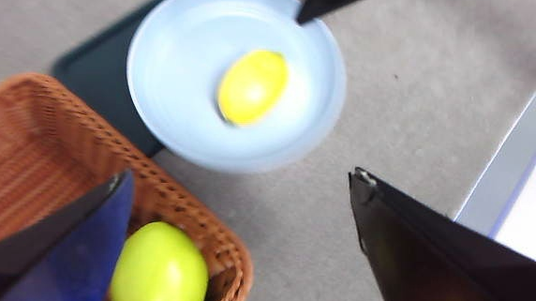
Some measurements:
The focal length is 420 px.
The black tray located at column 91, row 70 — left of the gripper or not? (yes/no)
Yes.
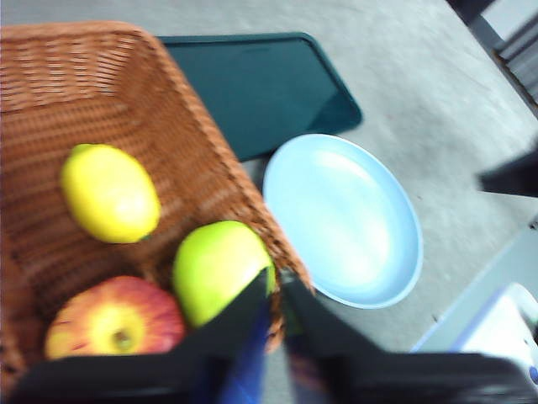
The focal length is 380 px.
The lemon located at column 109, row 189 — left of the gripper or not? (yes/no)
Yes.
